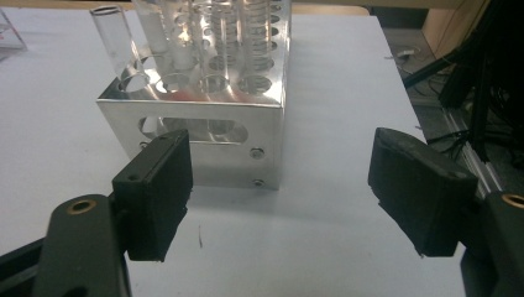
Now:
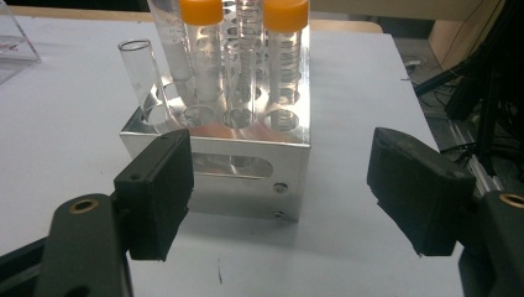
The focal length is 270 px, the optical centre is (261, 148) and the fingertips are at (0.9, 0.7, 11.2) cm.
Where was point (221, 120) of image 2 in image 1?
[196, 86]
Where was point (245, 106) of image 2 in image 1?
[220, 73]
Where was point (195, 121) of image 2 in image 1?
[171, 88]
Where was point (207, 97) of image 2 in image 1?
[183, 66]
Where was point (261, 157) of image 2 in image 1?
[235, 120]
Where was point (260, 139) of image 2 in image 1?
[233, 101]
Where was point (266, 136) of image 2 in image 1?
[239, 98]
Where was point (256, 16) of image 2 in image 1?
out of view
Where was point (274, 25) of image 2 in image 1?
out of view
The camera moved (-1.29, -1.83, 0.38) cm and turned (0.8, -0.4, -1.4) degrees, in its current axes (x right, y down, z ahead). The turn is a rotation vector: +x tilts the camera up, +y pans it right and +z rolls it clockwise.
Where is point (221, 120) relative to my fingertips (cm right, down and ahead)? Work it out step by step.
Same point in image 1: (196, 86)
Lens distortion: small
Corrected for the turn = (196, 86) rotated by (-0.8, 0.4, 1.4) degrees = (200, 89)
Parallax in y = 89 − 120 = -31 px
Pixels from centre = 89 − 148 = -59 px
Depth = (focal length × move down − pixels from centre × move ahead) / parallax = (270 × (-1.83) − (-59) × 0.38) / (-31) = (-494.1 − (-22.42)) / (-31) = -471.68 / (-31) = 15.2 cm
Right of the camera = (x − centre x) × depth / focal length = (221 − 261) × 15.2 / 270 = -2.3 cm
Down from the camera = (y − centre y) × depth / focal length = (120 − 148) × 15.2 / 270 = -1.6 cm
Offset = (right, down, depth) − fingertips = (-2.3, -1.6, 15.2) − (0.9, 0.7, 11.2) = (-3.2, -2.3, 4.0) cm
Would closing now pinch that exact spot? no
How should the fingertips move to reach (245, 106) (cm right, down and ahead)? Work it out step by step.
Same point in image 1: (220, 73)
Lens distortion: small
Corrected for the turn = (220, 73) rotated by (-0.8, 0.4, 1.4) degrees = (224, 76)
Parallax in y = 76 − 106 = -30 px
Pixels from centre = 76 − 148 = -72 px
Depth = (focal length × move down − pixels from centre × move ahead) / parallax = (270 × (-1.83) − (-72) × 0.38) / (-30) = (-494.1 − (-27.36)) / (-30) = -466.74 / (-30) = 15.6 cm
Right of the camera = (x − centre x) × depth / focal length = (245 − 261) × 15.6 / 270 = -0.9 cm
Down from the camera = (y − centre y) × depth / focal length = (106 − 148) × 15.6 / 270 = -2.4 cm
Offset = (right, down, depth) − fingertips = (-0.9, -2.4, 15.6) − (0.9, 0.7, 11.2) = (-1.8, -3.1, 4.4) cm
Would closing now pinch that exact spot? no
